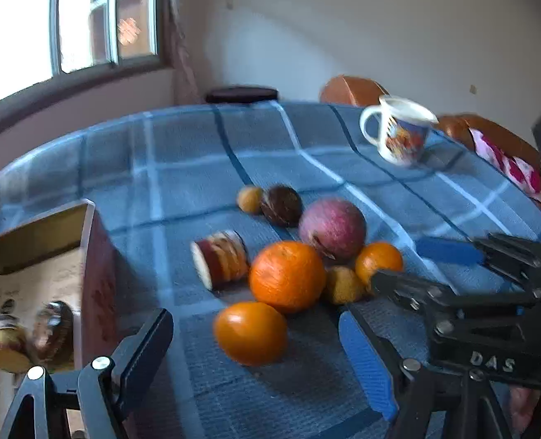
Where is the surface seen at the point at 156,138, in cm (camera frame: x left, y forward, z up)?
(15.8, 31.8, 11.6)

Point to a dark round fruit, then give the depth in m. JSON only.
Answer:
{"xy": [282, 205], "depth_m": 0.220}

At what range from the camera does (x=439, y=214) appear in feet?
0.88

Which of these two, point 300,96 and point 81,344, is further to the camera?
point 300,96

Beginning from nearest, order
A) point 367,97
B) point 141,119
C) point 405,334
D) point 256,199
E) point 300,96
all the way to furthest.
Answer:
1. point 405,334
2. point 256,199
3. point 141,119
4. point 367,97
5. point 300,96

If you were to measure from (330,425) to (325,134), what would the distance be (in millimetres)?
392

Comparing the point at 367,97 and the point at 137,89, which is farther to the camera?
the point at 137,89

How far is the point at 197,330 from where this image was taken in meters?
0.14

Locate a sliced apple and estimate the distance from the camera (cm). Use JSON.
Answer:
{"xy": [221, 258], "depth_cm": 15.5}

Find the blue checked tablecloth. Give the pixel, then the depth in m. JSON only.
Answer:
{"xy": [211, 157], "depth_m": 0.321}

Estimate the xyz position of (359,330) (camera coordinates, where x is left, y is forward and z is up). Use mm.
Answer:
(-37, 91, -44)

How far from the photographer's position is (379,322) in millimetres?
152

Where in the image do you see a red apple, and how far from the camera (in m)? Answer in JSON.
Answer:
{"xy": [332, 223], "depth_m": 0.169}

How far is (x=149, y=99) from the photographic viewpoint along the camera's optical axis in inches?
67.01

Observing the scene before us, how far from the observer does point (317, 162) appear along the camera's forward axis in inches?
13.45

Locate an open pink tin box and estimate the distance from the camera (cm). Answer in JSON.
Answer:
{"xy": [95, 273], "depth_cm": 12.9}

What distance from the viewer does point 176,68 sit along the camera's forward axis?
194.5 centimetres

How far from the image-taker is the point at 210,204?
251 millimetres

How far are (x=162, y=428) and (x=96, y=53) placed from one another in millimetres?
1925

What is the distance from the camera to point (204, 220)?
0.755 feet

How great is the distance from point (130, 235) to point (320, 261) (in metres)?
0.17

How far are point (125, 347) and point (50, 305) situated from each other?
0.09 metres
